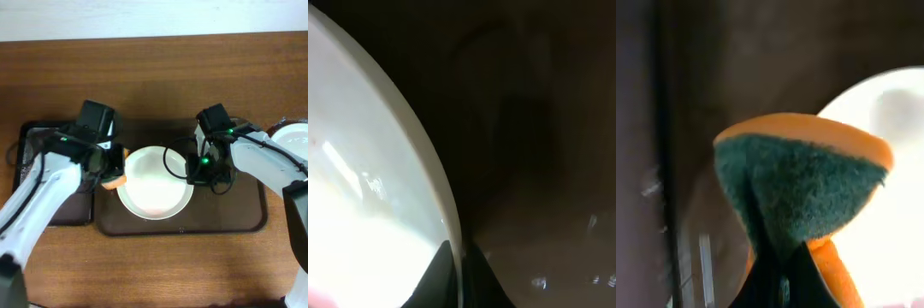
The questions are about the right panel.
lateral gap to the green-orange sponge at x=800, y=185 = right by 5 millimetres
